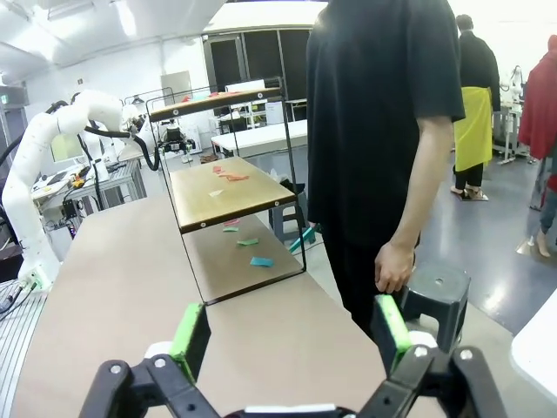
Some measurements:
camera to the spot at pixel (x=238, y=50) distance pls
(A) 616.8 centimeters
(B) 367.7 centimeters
A
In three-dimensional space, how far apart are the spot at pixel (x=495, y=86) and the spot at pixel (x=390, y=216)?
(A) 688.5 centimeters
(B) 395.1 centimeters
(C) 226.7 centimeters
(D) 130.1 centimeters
C
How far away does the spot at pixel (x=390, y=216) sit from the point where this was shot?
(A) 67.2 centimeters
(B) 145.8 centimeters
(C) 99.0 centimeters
A
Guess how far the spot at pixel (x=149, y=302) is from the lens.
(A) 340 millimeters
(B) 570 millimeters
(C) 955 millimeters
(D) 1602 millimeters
B
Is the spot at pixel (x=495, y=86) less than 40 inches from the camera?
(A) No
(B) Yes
A
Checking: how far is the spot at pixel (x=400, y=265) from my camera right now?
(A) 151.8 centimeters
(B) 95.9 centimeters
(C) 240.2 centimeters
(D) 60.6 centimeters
D
